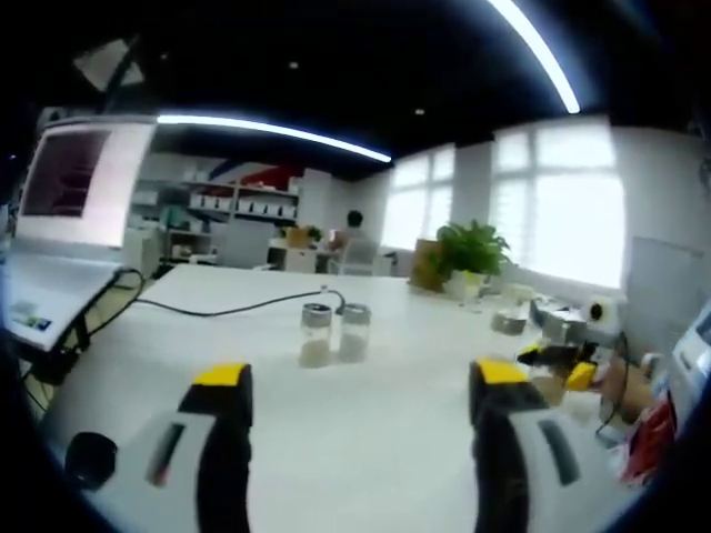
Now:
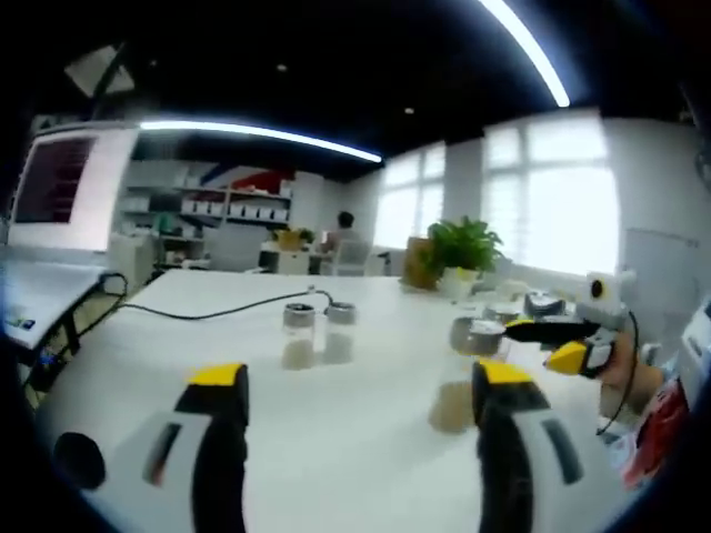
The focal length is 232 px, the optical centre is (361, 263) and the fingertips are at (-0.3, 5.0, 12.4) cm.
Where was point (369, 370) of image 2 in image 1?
[380, 371]
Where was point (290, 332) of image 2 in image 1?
[308, 332]
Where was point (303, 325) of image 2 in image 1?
[321, 326]
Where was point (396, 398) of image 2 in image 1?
[406, 400]
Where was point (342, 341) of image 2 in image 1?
[356, 342]
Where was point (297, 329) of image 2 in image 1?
[315, 329]
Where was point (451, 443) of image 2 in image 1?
[456, 446]
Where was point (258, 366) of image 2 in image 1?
[270, 365]
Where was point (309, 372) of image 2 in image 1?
[324, 371]
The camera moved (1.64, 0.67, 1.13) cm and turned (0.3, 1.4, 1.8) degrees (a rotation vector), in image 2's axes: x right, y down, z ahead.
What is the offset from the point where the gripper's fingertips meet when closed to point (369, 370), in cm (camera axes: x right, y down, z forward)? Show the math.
Match in image 1: (380, 371)
Lens distortion: too large to triangulate
Depth by eye ≈ 32.8 cm
Right of the camera ≈ 1.2 cm
Down from the camera ≈ 16.3 cm
Offset = (right, down, depth) - fingertips = (1.2, 16.3, 32.8) - (-0.3, 5.0, 12.4) = (1.5, 11.3, 20.4) cm
Would closing now pinch that exact spot? no
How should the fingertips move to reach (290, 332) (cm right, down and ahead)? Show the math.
Match in image 1: (308, 332)
Lens distortion: too large to triangulate
Depth by eye ≈ 29.8 cm
Right of the camera ≈ -9.8 cm
Down from the camera ≈ 9.5 cm
Offset = (right, down, depth) - fingertips = (-9.8, 9.5, 29.8) - (-0.3, 5.0, 12.4) = (-9.5, 4.5, 17.4) cm
Would closing now pinch that exact spot? no
